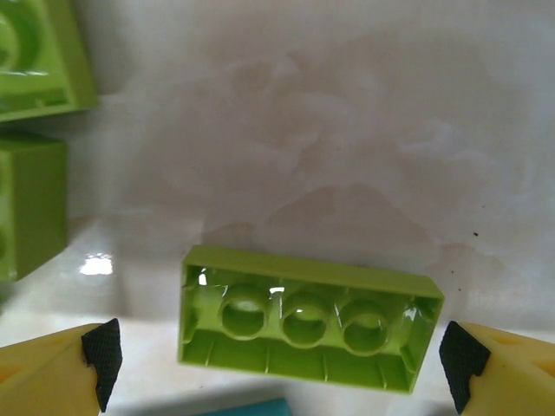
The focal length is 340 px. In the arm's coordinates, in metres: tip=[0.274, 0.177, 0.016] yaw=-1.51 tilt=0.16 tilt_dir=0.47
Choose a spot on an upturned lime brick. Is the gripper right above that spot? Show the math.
Upturned lime brick: pixel (308, 320)
Spot straight below the gripper: (279, 340)
Offset right in the image ≈ 0.008 m
Offset up in the image ≈ 0.005 m
Image right, in the arm's axes = (cos(yaw), sin(yaw)) = (cos(-1.51), sin(-1.51)) = (0.061, -0.998)
Image up, in the arm's axes = (-sin(yaw), cos(yaw)) = (0.998, 0.061)
Move = offset right × image right + offset up × image up = 0.008 × (0.061, -0.998) + 0.005 × (0.998, 0.061) = (0.005, -0.008) m
New position = tip + move = (0.274, 0.177) + (0.005, -0.008) = (0.279, 0.169) m
Distance to move = √(0.005² + (-0.008)²) = 0.009 m
Lined up (within 0.02 m)? 0.009 < 0.02, so yes
